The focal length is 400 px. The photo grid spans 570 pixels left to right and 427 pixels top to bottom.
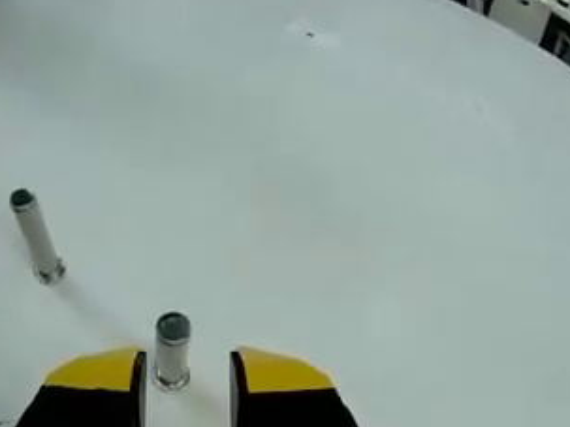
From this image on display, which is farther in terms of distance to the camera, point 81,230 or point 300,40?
point 300,40

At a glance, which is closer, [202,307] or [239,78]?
[202,307]

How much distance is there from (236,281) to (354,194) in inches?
4.33

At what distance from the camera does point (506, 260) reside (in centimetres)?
26.6

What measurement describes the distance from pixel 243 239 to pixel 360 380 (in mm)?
102

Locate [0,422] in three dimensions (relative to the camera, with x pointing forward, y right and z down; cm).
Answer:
(12.3, -11.3, 9.6)

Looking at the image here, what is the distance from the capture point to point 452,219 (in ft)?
0.923

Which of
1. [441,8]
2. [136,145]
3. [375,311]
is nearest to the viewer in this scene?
[375,311]

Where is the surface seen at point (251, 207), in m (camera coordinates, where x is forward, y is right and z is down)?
(0.243, -0.021, -0.004)

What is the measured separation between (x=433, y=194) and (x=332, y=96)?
132 millimetres

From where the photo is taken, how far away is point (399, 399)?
182 millimetres

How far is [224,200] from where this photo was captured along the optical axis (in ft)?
0.797

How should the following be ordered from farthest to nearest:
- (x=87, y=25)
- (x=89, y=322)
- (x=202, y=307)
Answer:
(x=87, y=25), (x=202, y=307), (x=89, y=322)

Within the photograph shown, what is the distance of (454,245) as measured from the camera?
263 millimetres

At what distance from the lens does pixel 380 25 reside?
0.549 metres

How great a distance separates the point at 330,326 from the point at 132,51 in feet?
1.022

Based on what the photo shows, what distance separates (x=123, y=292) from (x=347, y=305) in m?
0.118

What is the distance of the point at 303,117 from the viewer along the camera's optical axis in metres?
0.323

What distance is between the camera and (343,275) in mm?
226

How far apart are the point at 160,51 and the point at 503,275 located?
361 mm

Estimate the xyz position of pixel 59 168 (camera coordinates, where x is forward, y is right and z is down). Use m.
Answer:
(0.227, -0.145, -0.028)

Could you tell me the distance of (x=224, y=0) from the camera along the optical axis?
0.490 meters

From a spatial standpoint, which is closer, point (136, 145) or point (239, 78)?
point (136, 145)
